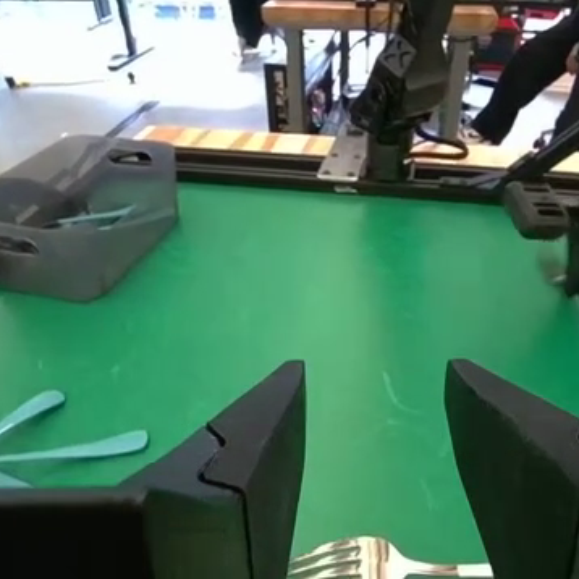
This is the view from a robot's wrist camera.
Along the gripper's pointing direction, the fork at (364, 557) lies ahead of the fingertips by 12 cm.
